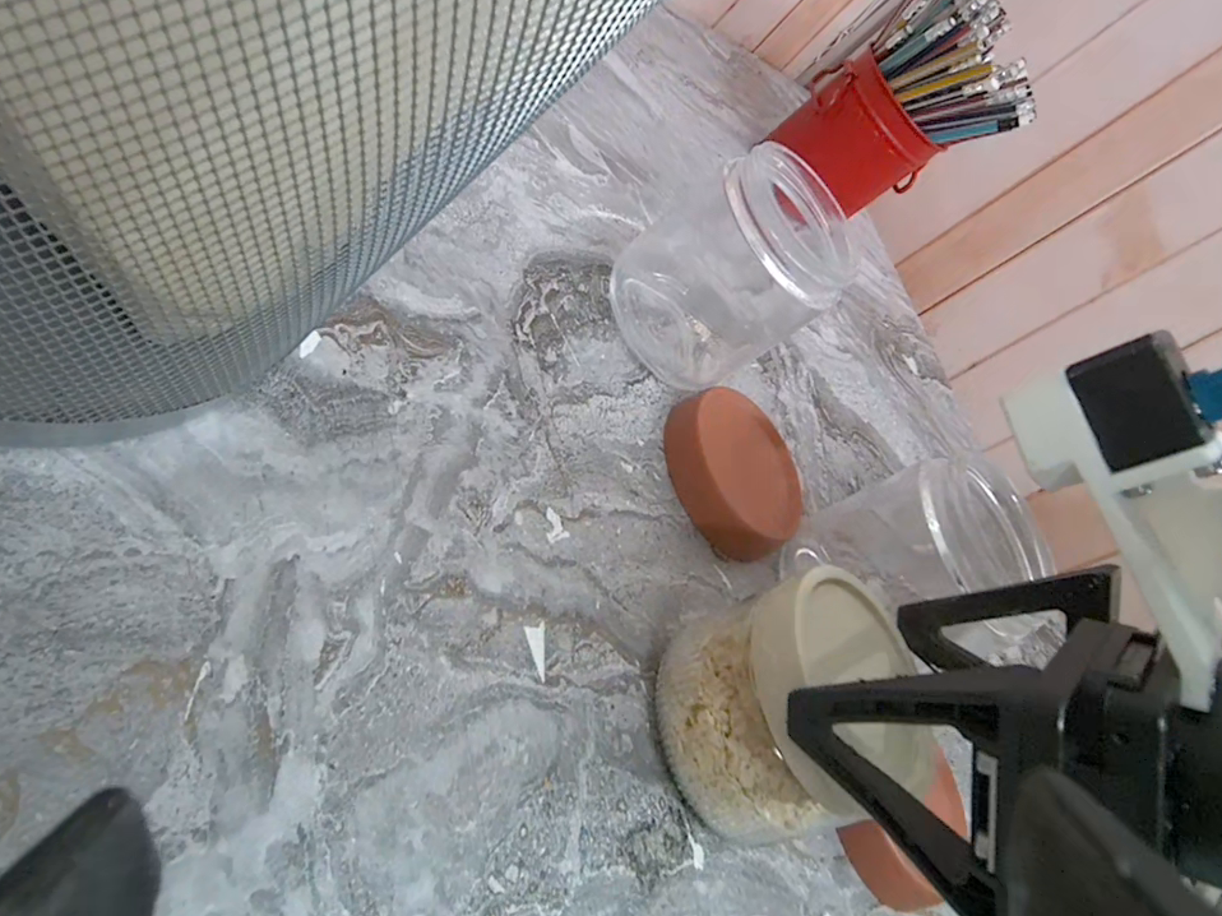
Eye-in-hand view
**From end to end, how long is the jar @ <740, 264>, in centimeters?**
Around 12.0 cm, longest side.

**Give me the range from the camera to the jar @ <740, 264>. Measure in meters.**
About 0.381 m.

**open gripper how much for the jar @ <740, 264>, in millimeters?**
77 mm, roughly.

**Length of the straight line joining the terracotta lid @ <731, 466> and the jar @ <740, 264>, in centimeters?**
About 9.2 cm, straight-line.

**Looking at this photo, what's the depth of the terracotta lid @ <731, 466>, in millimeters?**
About 407 mm.

